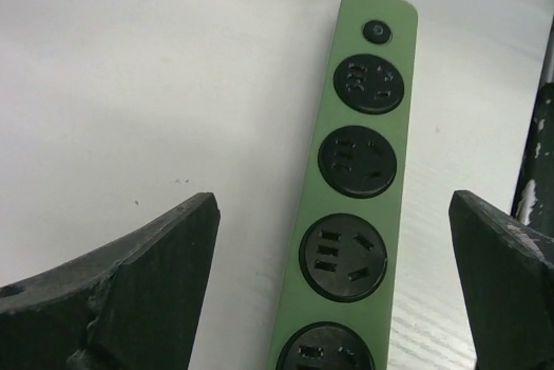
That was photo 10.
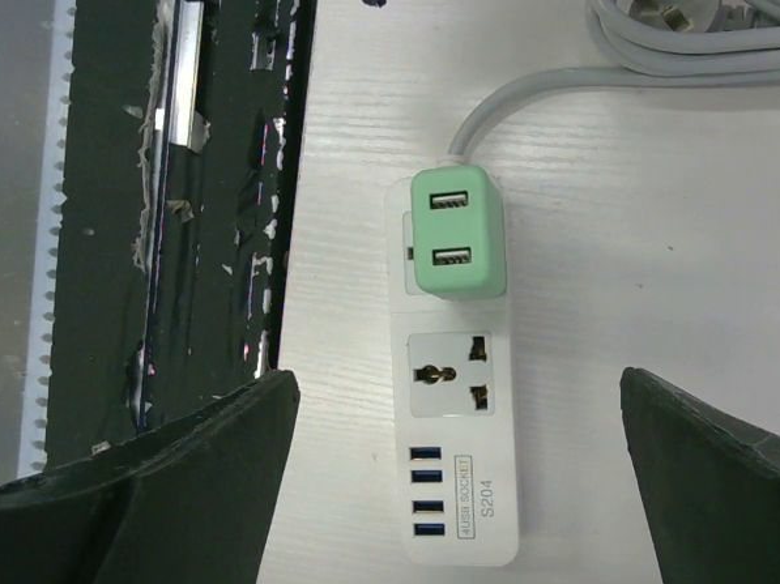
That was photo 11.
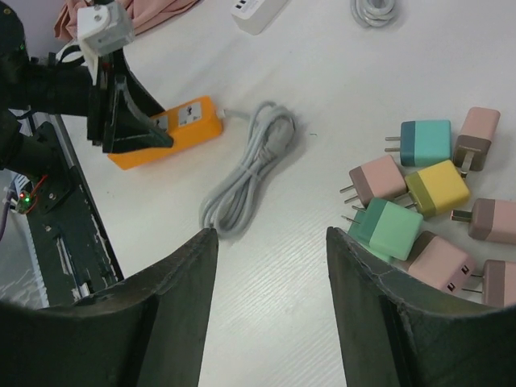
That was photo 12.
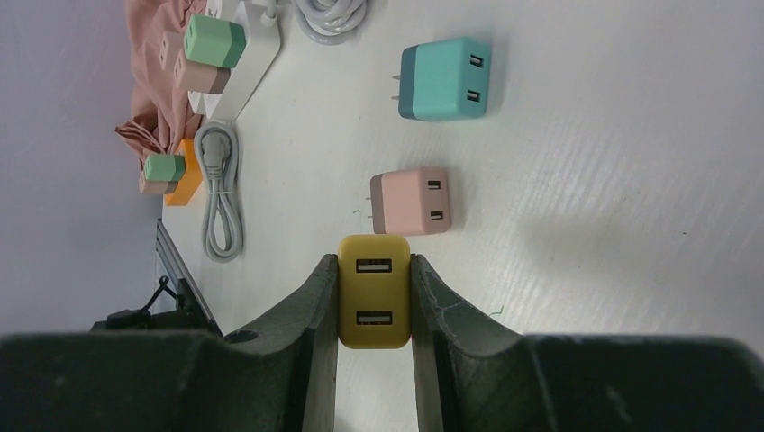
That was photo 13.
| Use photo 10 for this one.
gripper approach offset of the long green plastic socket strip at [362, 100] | 7.9 centimetres |
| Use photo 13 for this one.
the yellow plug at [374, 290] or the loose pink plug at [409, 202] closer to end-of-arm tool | the yellow plug |
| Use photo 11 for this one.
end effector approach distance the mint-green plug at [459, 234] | 5.1 centimetres |
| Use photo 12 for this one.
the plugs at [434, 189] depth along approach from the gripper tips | 12.0 centimetres |
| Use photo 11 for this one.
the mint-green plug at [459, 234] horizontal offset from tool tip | right by 0.1 centimetres |
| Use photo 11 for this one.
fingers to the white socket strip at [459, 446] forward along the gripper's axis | 2.1 centimetres |
